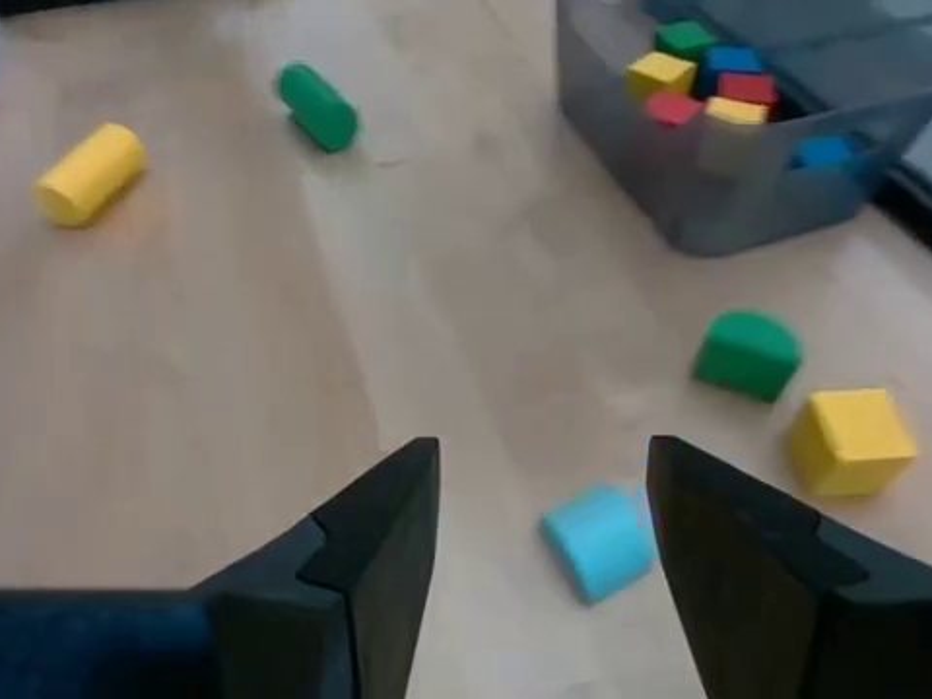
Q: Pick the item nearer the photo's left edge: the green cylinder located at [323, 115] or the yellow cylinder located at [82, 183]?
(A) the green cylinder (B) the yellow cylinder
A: B
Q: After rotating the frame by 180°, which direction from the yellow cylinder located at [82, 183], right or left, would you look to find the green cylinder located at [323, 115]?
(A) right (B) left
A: B
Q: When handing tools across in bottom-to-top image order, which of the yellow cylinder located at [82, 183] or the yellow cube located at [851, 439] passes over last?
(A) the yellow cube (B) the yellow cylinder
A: B
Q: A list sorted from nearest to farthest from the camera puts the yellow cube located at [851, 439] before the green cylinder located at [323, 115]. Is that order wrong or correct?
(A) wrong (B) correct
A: B
